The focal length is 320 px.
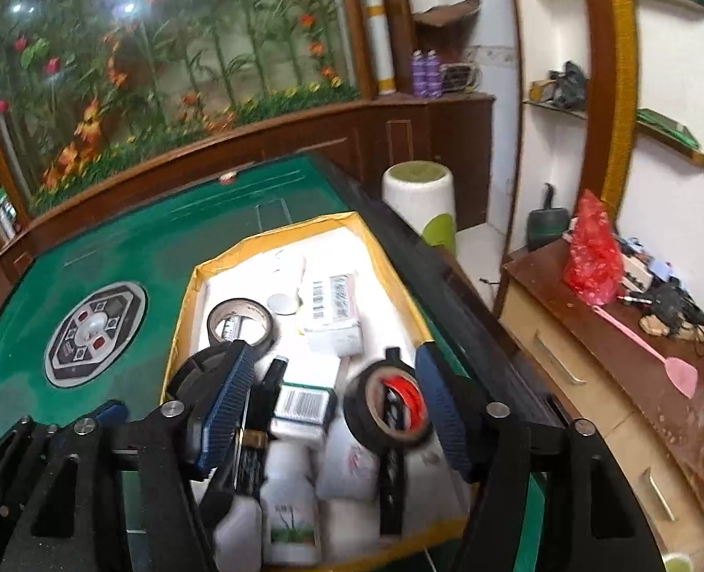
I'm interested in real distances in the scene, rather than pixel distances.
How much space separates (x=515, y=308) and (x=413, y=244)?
28.73 inches

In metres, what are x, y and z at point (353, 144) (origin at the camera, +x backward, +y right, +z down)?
(-1.341, 0.012, -0.635)

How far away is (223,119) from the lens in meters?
1.138

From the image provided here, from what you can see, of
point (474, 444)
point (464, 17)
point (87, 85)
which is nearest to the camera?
point (474, 444)

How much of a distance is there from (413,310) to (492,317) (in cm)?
10.4

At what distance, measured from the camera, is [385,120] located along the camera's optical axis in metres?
1.287

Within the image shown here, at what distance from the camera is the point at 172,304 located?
34.1 centimetres

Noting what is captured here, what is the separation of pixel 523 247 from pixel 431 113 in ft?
2.334

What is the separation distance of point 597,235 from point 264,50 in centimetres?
141.1

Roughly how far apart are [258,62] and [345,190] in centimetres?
105.6

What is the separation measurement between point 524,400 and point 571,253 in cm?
77.0

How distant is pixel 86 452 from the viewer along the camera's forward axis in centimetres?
5.0

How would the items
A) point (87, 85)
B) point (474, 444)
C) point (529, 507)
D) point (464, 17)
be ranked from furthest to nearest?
1. point (464, 17)
2. point (87, 85)
3. point (529, 507)
4. point (474, 444)

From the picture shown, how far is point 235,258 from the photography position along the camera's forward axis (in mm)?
320

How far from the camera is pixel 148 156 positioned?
3.583ft

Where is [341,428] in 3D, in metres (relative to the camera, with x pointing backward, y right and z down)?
(-0.177, -0.005, 0.084)

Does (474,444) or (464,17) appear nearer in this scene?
(474,444)

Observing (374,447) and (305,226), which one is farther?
(305,226)

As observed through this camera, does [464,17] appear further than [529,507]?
Yes

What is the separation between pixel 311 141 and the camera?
1.270 m

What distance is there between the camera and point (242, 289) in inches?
12.15

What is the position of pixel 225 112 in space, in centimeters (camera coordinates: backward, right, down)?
(-113.8, -53.1, -73.4)

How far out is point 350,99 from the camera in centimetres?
124.7
